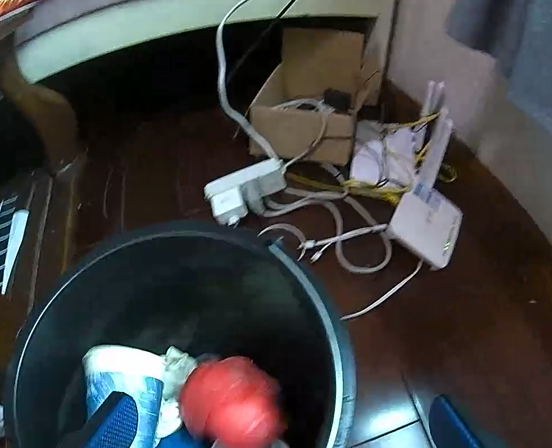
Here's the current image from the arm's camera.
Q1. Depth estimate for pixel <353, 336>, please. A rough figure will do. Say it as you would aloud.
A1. Four hundred fifty-two millimetres.

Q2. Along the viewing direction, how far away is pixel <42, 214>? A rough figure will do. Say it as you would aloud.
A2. Five hundred thirty-four millimetres.

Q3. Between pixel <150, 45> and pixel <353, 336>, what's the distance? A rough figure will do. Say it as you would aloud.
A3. Seven hundred sixty-seven millimetres.

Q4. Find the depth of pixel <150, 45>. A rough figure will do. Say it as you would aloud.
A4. Seven hundred twenty millimetres.

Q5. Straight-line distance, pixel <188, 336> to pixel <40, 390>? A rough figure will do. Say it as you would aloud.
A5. One hundred eighty-three millimetres.

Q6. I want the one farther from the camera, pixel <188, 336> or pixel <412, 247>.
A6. Pixel <412, 247>.

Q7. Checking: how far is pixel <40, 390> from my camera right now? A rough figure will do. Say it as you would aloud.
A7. Two hundred millimetres.

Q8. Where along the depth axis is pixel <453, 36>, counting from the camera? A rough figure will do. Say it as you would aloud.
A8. Three hundred seventy millimetres.

